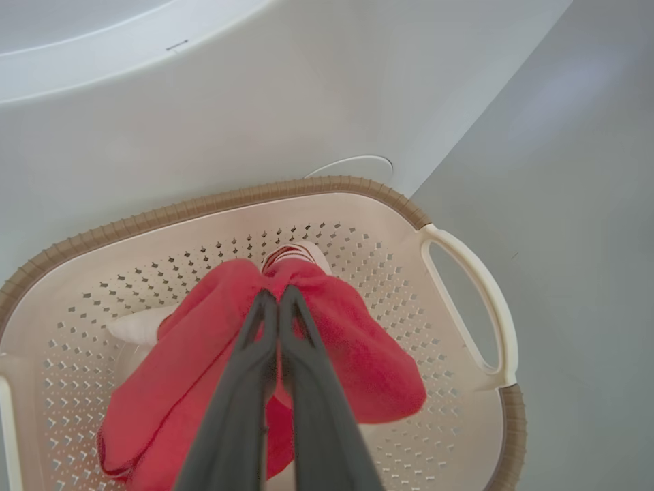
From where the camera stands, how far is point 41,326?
0.176 m

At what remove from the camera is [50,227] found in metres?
0.181

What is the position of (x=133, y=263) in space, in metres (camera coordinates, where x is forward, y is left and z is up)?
(0.207, 0.127, -0.012)

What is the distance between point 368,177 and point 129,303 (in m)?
0.219

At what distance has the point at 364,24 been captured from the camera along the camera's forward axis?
14.7 cm

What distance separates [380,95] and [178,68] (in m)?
0.116

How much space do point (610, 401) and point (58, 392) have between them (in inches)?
19.10

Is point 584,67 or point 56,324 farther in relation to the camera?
point 584,67

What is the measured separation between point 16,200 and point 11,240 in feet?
0.141

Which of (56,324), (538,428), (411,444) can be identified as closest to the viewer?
(56,324)

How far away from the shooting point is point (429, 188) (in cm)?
41.9

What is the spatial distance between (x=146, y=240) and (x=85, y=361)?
0.105m

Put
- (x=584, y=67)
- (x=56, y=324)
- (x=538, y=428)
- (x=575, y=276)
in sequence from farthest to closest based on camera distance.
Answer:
(x=584, y=67), (x=575, y=276), (x=538, y=428), (x=56, y=324)

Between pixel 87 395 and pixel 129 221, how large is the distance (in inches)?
5.11

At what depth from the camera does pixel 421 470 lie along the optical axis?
22.7 cm

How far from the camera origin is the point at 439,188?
42.3 cm

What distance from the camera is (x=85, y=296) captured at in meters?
0.200

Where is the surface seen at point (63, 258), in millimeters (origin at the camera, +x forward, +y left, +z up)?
(173, 151, -8)

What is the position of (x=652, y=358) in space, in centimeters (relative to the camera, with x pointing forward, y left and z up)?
(39.1, -35.7, -12.4)

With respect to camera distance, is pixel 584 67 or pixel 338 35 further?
pixel 584 67

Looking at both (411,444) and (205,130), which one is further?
(411,444)

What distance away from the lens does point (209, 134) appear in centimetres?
17.0

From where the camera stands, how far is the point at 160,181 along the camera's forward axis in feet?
0.610
